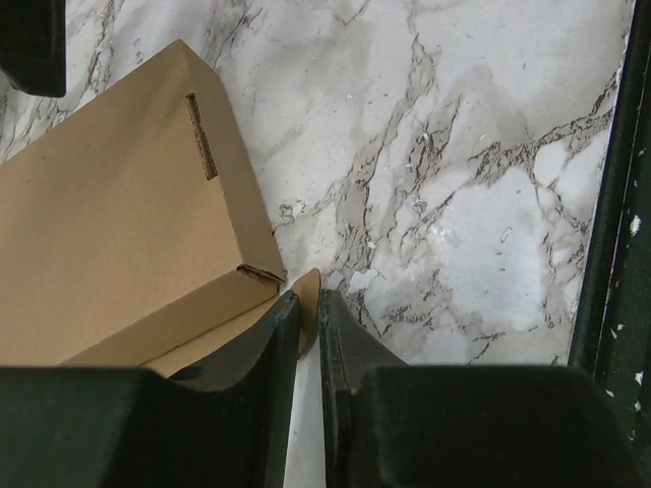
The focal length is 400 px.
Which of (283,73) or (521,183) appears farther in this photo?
(283,73)

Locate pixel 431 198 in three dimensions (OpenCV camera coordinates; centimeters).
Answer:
(4.0, -2.0, 15.5)

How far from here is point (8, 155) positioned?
10.93 inches

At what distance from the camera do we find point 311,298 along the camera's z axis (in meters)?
0.15

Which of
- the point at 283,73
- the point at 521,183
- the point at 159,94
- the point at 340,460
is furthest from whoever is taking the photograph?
the point at 283,73

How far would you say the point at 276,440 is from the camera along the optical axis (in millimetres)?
88

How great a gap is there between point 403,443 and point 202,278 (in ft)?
0.40

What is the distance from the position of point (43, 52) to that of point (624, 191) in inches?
7.77

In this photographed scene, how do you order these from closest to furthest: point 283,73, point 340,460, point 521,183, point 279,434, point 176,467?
point 176,467
point 340,460
point 279,434
point 521,183
point 283,73

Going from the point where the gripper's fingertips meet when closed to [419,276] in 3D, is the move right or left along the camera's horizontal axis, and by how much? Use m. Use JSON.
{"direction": "right", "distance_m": 0.041}

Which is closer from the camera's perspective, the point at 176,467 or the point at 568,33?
the point at 176,467

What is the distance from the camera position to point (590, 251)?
0.13 m

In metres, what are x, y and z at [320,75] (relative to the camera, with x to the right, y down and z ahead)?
(-0.004, -0.085, 0.195)

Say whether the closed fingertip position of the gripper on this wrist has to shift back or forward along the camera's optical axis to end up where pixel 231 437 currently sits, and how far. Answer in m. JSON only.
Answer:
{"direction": "back", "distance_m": 0.095}

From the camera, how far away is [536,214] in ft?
0.46

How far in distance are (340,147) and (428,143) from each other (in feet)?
0.13

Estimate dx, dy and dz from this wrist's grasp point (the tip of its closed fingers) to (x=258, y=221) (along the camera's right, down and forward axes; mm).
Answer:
(-22, -30, 18)

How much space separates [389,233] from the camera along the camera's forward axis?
6.18 inches

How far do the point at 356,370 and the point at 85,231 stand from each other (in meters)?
0.15

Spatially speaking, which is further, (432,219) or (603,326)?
(432,219)

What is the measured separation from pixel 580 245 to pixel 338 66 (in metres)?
0.13

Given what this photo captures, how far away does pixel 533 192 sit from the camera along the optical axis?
0.14 metres

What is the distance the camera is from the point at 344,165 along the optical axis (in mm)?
174

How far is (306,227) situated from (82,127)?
0.420 feet

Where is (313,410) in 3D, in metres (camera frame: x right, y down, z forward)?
(-0.006, 0.059, 0.147)

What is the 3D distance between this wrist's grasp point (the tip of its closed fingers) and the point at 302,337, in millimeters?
15

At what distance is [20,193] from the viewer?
200 mm
